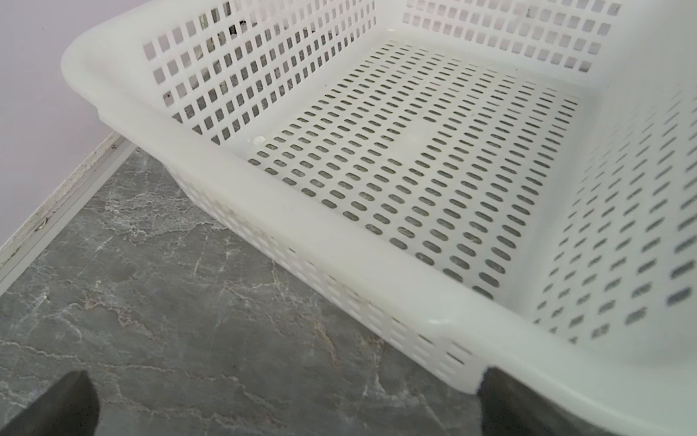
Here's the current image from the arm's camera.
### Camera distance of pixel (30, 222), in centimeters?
That's 26.8 cm.

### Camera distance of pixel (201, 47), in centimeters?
That's 22.6 cm.

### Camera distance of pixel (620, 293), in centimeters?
That's 15.8 cm.

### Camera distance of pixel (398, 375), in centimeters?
That's 19.8 cm.

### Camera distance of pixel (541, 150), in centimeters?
That's 29.8 cm.

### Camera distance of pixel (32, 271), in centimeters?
That's 20.7 cm.

